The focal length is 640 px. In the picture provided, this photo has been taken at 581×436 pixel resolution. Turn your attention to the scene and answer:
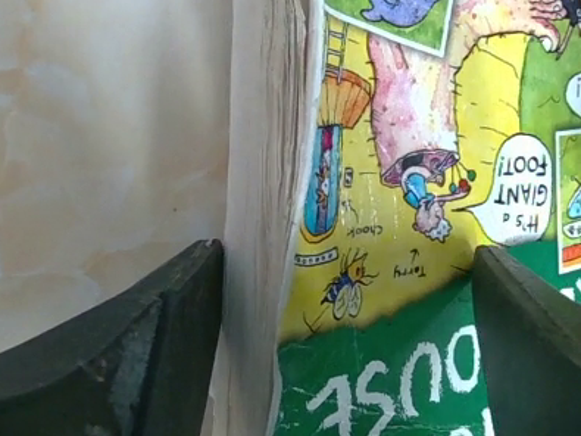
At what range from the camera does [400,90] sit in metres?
0.131

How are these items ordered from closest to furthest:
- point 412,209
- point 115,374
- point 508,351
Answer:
1. point 115,374
2. point 508,351
3. point 412,209

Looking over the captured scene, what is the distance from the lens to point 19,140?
0.449 feet

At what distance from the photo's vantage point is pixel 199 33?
0.147 m

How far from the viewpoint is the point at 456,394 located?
14.9cm

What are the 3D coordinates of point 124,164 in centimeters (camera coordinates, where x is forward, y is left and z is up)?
(14.5, 3.7, 1.2)

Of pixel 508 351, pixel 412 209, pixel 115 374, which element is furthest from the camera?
pixel 412 209

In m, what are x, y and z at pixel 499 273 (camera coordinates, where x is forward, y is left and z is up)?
(0.123, -0.041, -0.011)

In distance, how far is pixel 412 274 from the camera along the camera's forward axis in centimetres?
13.9

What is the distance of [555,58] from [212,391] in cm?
11.7

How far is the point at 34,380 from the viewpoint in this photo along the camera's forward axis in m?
0.075

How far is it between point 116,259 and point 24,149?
0.031 metres

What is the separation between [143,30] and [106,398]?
8.8cm

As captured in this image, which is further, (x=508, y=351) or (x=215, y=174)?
(x=215, y=174)

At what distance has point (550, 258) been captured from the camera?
158 mm

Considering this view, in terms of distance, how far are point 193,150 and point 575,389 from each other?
0.325 feet

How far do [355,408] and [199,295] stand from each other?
4.1 centimetres

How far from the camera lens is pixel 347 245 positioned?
13.0 centimetres

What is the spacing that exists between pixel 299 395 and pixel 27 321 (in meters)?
0.061

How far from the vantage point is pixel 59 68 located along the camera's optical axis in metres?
0.137

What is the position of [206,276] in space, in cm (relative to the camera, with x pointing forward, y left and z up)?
(13.3, 1.7, -1.2)

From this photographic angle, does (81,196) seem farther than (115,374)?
Yes

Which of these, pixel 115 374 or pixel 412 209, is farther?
pixel 412 209
